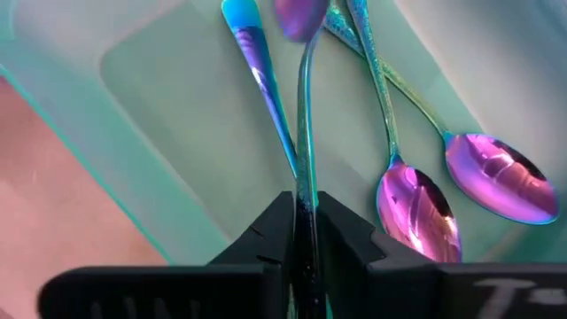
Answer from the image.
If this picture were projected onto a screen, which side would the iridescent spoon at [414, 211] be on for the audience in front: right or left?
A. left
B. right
B. right
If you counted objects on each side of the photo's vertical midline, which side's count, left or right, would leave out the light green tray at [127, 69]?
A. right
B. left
A. right
